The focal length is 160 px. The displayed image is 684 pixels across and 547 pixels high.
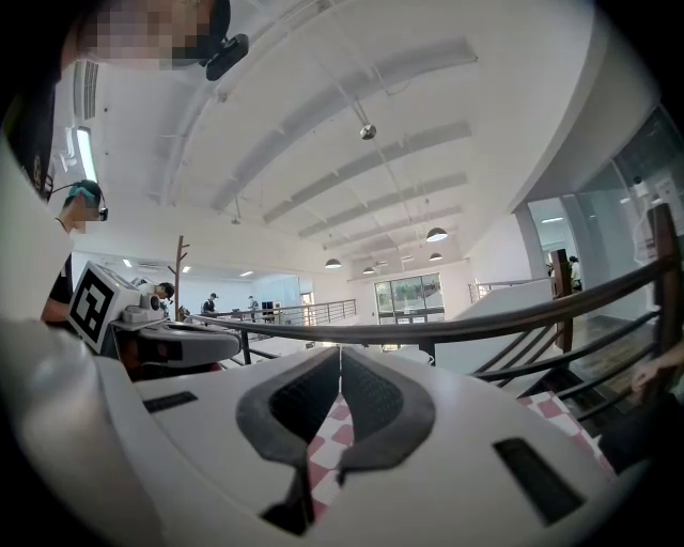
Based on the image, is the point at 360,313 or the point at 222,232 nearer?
the point at 222,232

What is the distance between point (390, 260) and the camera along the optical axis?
6394 mm

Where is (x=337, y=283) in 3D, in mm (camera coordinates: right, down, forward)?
(-222, 518, 6503)

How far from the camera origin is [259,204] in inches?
144.74

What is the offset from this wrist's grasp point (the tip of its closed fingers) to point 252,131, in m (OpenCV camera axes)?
(-1.386, -2.210, 1.732)

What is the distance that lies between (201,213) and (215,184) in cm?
111.7

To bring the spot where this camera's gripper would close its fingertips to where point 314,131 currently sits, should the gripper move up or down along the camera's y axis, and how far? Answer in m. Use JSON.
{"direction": "up", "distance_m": 2.078}

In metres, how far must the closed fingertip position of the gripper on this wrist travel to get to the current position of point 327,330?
0.700

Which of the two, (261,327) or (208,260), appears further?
(208,260)

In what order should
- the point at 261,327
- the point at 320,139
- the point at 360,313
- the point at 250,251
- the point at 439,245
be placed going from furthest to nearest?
the point at 360,313 → the point at 439,245 → the point at 250,251 → the point at 320,139 → the point at 261,327

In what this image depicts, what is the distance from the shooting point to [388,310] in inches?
243.68

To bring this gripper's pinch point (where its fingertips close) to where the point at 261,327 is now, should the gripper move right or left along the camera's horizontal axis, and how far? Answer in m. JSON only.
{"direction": "left", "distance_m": 0.569}

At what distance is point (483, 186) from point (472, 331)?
3.599 m

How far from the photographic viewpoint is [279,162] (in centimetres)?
246.1

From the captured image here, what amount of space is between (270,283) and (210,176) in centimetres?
395.0

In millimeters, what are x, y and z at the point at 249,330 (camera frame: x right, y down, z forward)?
(-736, 474, 1131)

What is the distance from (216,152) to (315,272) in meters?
4.636

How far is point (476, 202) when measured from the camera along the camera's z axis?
3038 millimetres

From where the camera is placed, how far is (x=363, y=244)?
6.455 m

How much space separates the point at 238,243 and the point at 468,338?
16.942 feet

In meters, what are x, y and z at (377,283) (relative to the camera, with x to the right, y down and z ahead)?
(1.436, 0.522, 6.479)

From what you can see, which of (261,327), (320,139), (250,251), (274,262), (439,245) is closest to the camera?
(261,327)

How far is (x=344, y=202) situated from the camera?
4.236 metres

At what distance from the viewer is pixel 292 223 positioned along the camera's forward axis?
494.3 cm

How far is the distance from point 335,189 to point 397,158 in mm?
1606

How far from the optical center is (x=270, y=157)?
227.9cm

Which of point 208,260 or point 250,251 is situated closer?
point 208,260
